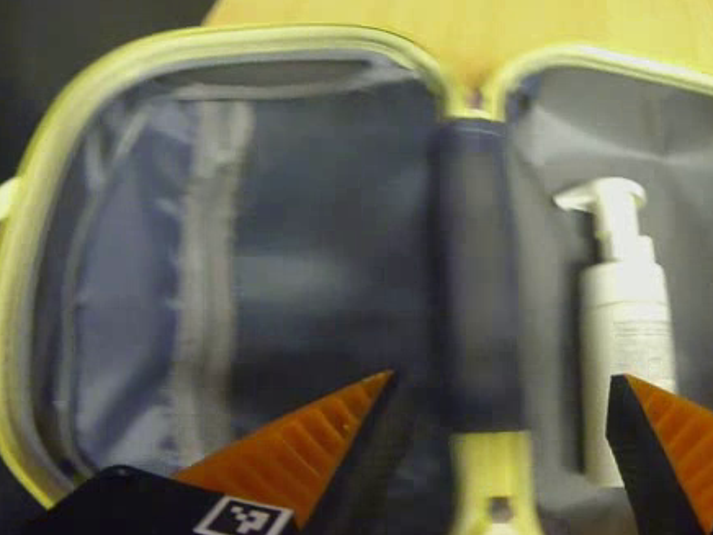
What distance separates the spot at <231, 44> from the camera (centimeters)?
Roughly 26.8 centimeters.
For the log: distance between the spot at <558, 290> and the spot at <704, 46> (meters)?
Straight line: 0.318 meters.
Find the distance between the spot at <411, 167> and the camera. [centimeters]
26.0 centimeters.
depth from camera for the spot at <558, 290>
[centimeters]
It's 26.6 centimeters away.
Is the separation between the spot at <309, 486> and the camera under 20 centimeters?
yep
